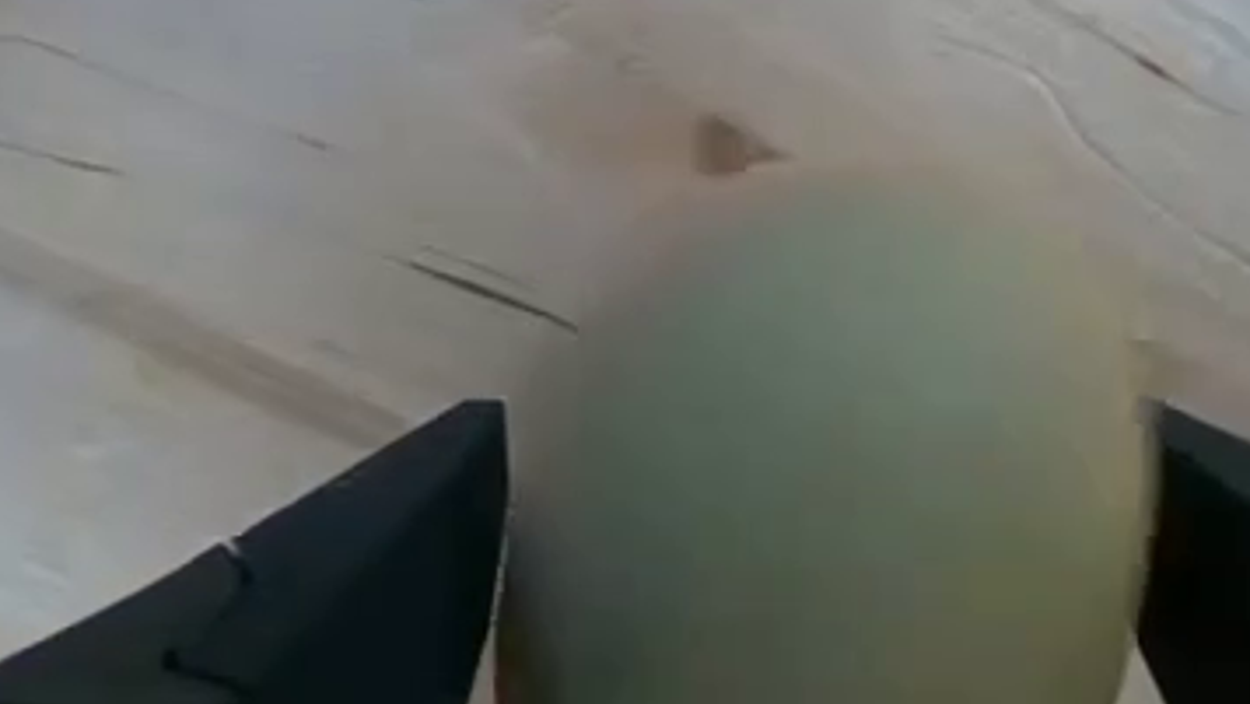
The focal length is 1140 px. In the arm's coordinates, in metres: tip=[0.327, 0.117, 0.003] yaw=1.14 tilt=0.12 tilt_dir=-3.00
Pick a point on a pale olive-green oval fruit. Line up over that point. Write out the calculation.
Pale olive-green oval fruit: at (828, 527)
Spot straight below the gripper: (821, 433)
Gap right in the image ≈ -0.001 m
Gap up in the image ≈ 0.004 m
Image right, in the arm's axes = (cos(yaw), sin(yaw)) = (cos(1.14), sin(1.14)) = (0.418, 0.909)
Image up, in the arm's axes = (-sin(yaw), cos(yaw)) = (-0.909, 0.418)
Move = gap right × image right + gap up × image up = -0.001 × (0.418, 0.909) + 0.004 × (-0.909, 0.418) = (-0.004, 0.001) m
New position = tip + move = (0.327, 0.117) + (-0.004, 0.001) = (0.323, 0.118) m
Distance to move = √((-0.004)² + 0.001²) = 0.004 m
Lined up before the move (within 0.02 m)? 0.004 < 0.02, so yes
